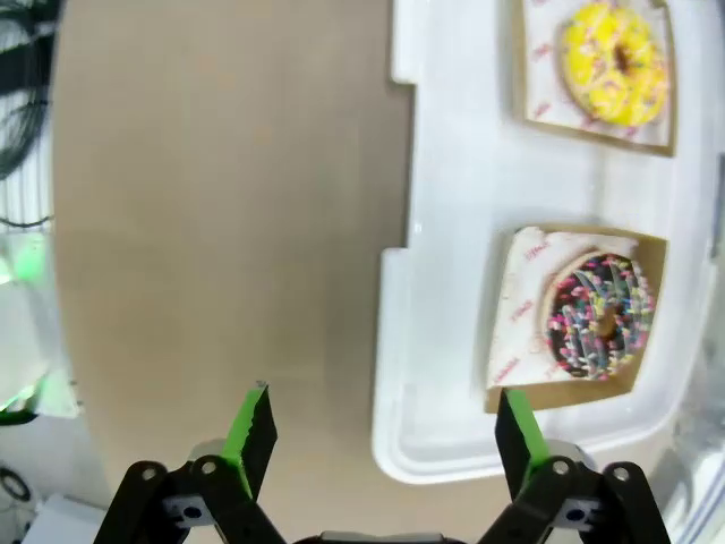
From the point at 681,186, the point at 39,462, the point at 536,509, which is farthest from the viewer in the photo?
the point at 39,462

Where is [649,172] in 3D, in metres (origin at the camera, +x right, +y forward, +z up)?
(0.230, 0.264, 0.087)

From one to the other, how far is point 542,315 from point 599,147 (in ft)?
0.434

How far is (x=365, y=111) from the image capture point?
0.241 m

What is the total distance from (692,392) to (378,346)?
1.202 feet

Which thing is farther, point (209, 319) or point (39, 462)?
point (39, 462)

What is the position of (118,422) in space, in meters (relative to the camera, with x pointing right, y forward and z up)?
(-0.199, 0.277, -0.114)

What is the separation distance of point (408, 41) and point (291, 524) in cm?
38.8

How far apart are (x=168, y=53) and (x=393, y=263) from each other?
0.201m

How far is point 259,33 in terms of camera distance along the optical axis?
0.221 metres

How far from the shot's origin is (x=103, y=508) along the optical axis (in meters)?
1.385

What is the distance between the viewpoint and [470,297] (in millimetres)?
273

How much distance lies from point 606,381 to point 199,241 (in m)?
0.326

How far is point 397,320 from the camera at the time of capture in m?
0.252

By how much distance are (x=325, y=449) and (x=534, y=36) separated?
33.9 cm

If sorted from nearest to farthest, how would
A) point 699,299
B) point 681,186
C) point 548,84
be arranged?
point 548,84 → point 681,186 → point 699,299

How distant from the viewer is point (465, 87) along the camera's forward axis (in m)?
0.234

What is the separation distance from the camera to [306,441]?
29.8cm

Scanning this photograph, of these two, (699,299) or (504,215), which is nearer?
(504,215)

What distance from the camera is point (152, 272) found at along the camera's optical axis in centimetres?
25.2

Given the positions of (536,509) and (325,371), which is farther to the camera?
(325,371)

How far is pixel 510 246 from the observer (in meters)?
0.247

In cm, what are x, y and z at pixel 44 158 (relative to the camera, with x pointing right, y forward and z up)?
(-36.2, 34.9, 14.0)
